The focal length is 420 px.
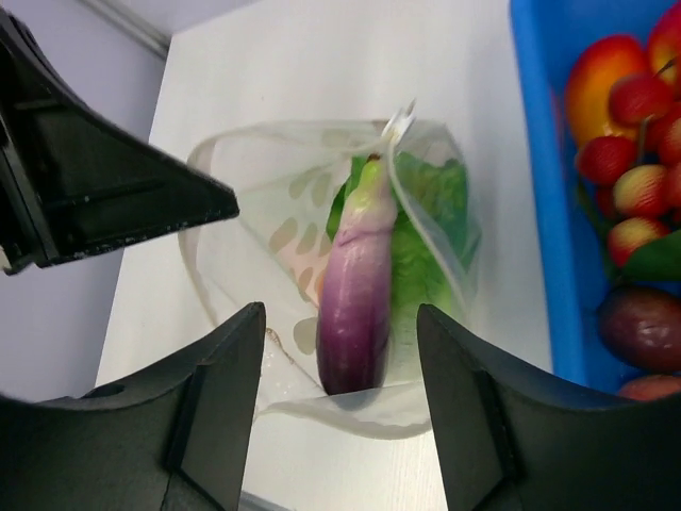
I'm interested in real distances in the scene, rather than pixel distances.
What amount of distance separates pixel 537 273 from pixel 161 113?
678 mm

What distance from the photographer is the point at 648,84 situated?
282 mm

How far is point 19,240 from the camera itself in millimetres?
160

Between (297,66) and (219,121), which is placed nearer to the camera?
(297,66)

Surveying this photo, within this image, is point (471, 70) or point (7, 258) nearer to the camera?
point (7, 258)

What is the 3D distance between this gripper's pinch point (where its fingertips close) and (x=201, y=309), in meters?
0.47

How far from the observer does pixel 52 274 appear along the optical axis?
65.4cm

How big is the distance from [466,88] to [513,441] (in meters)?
0.45

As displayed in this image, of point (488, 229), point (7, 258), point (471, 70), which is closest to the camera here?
point (7, 258)

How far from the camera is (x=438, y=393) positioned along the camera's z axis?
0.386 feet

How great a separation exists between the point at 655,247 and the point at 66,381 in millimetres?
803

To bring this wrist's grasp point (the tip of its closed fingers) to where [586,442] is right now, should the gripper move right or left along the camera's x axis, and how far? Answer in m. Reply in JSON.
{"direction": "right", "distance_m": 0.030}

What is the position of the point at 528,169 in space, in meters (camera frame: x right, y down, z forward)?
(0.174, -0.085, 0.393)

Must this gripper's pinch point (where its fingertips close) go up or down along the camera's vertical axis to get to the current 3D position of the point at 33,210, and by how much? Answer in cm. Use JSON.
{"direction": "up", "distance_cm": 3.9}

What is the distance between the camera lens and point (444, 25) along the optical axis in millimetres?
474

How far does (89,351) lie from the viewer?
0.71m

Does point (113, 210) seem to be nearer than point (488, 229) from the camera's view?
Yes

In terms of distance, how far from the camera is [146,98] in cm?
78.3

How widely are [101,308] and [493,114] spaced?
0.69m

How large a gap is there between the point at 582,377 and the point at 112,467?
244 mm

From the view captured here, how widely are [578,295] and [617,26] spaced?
0.24m

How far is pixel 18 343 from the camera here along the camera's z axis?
61.9cm

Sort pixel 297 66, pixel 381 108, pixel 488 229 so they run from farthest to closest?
pixel 297 66 > pixel 381 108 > pixel 488 229

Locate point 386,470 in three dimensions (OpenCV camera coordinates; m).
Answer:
(0.041, 0.203, 0.401)

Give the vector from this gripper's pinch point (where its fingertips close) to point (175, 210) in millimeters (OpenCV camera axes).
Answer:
(-78, -43, 46)

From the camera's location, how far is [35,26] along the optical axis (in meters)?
0.63

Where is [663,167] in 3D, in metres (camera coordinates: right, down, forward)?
(0.211, -0.061, 0.272)
